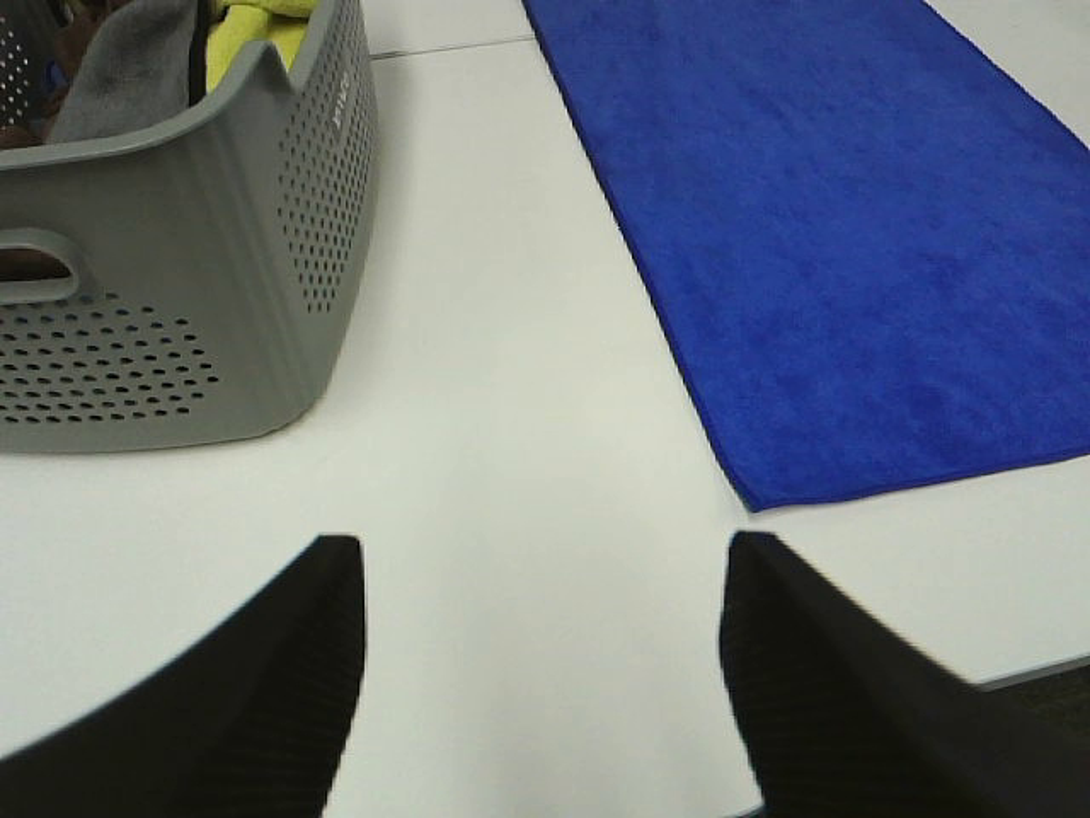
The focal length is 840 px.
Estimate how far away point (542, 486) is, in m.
0.423
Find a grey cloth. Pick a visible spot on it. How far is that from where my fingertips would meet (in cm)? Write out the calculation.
Where the fingertips would meet: at (541, 592), depth ≈ 12.1 cm
Grey cloth: at (130, 86), depth ≈ 47.7 cm
Forward = object depth − fingertip depth = 47.7 − 12.1 = 35.6 cm
Right of the fingertips ≈ -23.1 cm
Down from the fingertips ≈ -19.2 cm
Straight-line distance = √(forward² + right² + down²) = √(35.6² + (-23.1)² + (-19.2)²) = 46.6 cm
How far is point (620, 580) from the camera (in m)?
0.390
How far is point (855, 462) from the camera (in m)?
0.426
